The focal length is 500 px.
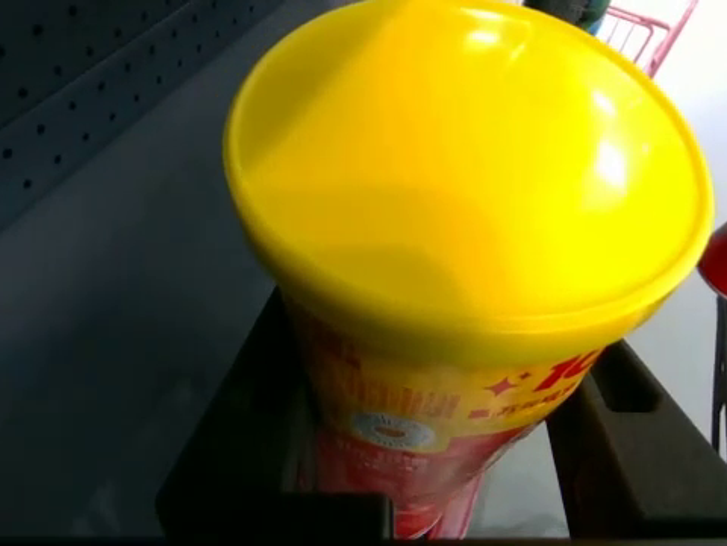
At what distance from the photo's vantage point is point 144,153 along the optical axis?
352 mm

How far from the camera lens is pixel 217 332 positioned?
10.97 inches

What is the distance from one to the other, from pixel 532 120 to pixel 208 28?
0.415 metres

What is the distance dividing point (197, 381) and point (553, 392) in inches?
8.99

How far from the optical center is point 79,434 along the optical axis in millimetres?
245

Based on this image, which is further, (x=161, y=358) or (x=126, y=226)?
(x=126, y=226)

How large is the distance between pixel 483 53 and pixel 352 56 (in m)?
0.020

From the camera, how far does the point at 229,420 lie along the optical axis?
0.249 ft

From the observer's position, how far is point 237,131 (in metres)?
0.066

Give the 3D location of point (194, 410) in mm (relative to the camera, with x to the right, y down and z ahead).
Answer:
(-86, 71, 257)

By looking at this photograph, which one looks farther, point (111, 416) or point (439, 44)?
point (111, 416)

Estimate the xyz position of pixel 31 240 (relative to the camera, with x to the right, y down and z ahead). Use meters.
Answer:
(-0.199, -0.019, 0.305)

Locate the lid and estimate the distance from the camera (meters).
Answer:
[464,167], 0.065 meters

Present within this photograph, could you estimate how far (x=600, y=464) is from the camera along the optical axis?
7.4 cm

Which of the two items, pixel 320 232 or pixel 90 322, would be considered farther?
pixel 90 322

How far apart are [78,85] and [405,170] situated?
334 mm

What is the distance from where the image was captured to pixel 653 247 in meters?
0.060

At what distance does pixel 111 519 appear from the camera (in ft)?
0.745
